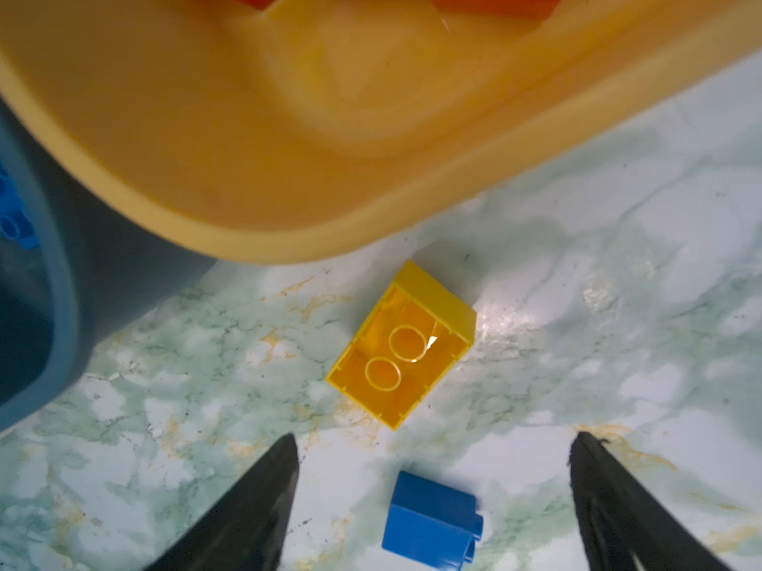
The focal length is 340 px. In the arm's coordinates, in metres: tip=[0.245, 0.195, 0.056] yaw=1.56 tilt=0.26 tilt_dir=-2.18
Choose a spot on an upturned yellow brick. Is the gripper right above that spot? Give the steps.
Upturned yellow brick: pixel (401, 344)
Going straight down, the gripper lands at: (451, 354)
Gap right in the picture ≈ -0.014 m
Gap up in the picture ≈ 0.016 m
Picture right, in the arm's axes = (cos(yaw), sin(yaw)) = (cos(1.56), sin(1.56)) = (0.011, 1.000)
Picture up, in the arm's axes = (-sin(yaw), cos(yaw)) = (-1.000, 0.011)
Move = gap right × picture right + gap up × picture up = -0.014 × (0.011, 1.000) + 0.016 × (-1.000, 0.011) = (-0.016, -0.014) m
Goal = tip + move = (0.245, 0.195) + (-0.016, -0.014) = (0.229, 0.181) m
Length of the move = √((-0.016)² + (-0.014)²) = 0.021 m
Lined up (within 0.02 m)? 0.021 ≥ 0.02, so no
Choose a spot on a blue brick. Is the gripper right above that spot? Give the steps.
Blue brick: pixel (432, 521)
Going straight down, the gripper lands at: (451, 354)
Gap right in the picture ≈ -0.006 m
Gap up in the picture ≈ -0.072 m
Picture right, in the arm's axes = (cos(yaw), sin(yaw)) = (cos(1.56), sin(1.56)) = (0.011, 1.000)
Picture up, in the arm's axes = (-sin(yaw), cos(yaw)) = (-1.000, 0.011)
Move = gap right × picture right + gap up × picture up = -0.006 × (0.011, 1.000) + (-0.072) × (-1.000, 0.011) = (0.072, -0.007) m
Goal = tip + move = (0.245, 0.195) + (0.072, -0.007) = (0.317, 0.188) m
Length of the move = √(0.072² + (-0.007)²) = 0.072 m
Lined up (within 0.02 m)? 0.072 ≥ 0.02, so no
